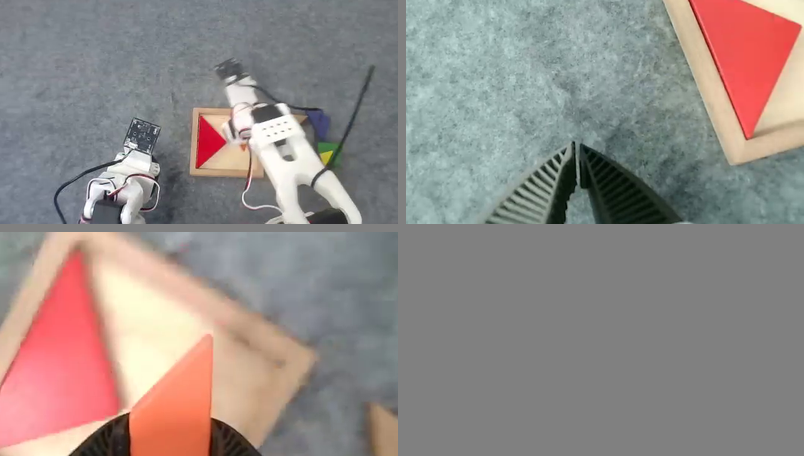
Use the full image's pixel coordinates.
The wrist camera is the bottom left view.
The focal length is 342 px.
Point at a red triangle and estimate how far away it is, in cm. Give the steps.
Position in the image: (56, 364)
Edges: (19, 349), (119, 400)
Size in the image = sqrt((119 - 19)^2 + (400 - 349)^2) = 112 px
Actual size: about 4.9 cm
Depth = focal length * actual size / size in the image = 342 * 4.9 / 112 = 15.0 cm
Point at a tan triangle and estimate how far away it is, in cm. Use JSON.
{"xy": [391, 438], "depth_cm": 15.6}
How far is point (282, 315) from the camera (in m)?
0.153
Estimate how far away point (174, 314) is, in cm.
15.2
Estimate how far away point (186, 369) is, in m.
0.106
